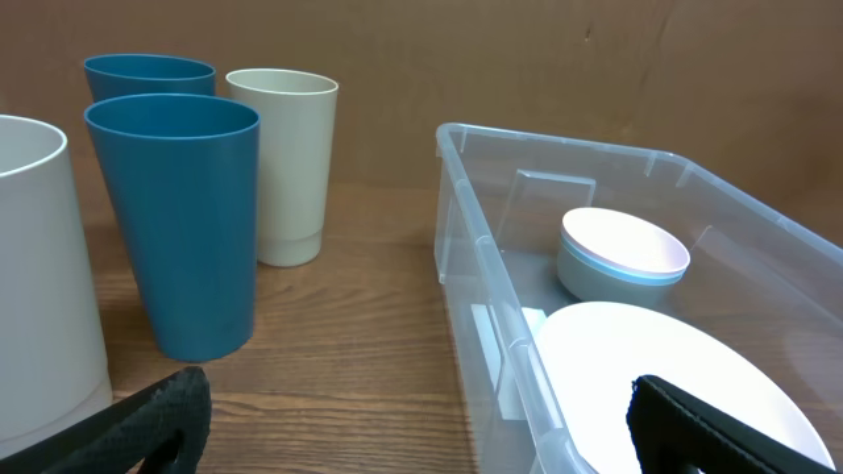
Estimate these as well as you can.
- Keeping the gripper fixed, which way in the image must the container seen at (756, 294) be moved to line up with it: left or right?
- left
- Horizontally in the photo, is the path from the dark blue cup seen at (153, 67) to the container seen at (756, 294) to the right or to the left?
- right
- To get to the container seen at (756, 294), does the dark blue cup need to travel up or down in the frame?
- down
